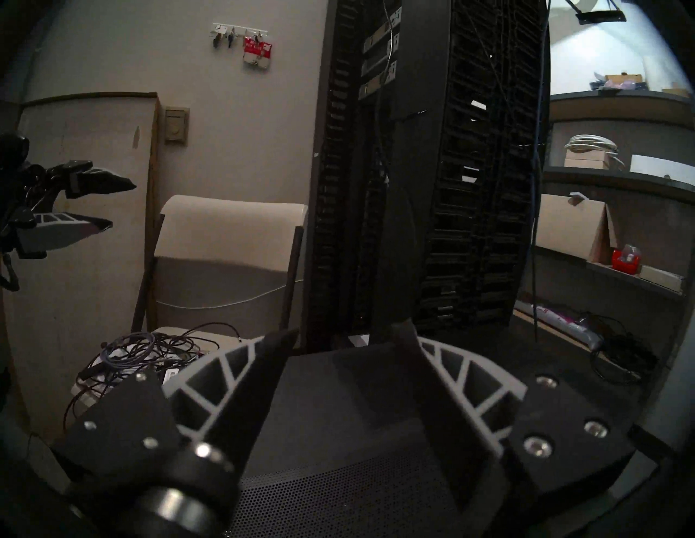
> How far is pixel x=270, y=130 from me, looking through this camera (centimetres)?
101.4 cm
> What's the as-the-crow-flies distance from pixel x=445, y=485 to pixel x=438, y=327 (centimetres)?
32.8 cm
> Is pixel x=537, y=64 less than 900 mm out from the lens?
yes
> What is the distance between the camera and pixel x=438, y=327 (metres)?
0.509 m
